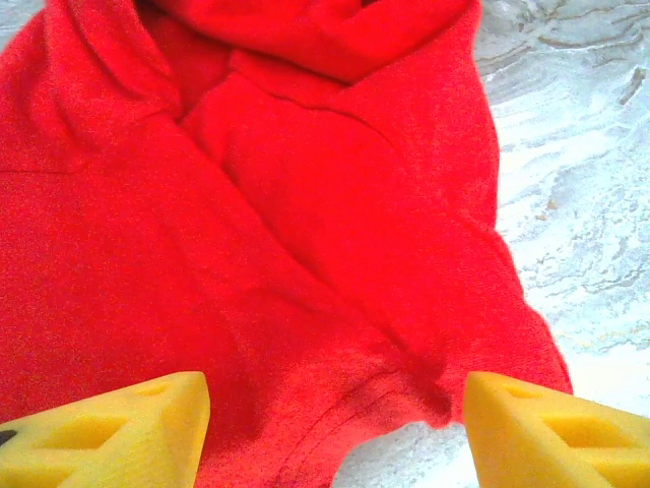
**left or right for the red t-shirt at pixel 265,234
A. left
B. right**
A. left

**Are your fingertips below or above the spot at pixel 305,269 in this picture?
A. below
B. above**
A. below

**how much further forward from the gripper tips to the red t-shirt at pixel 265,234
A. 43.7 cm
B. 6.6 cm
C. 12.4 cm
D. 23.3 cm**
B. 6.6 cm

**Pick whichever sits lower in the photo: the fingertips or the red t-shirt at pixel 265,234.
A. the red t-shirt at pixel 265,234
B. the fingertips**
B. the fingertips

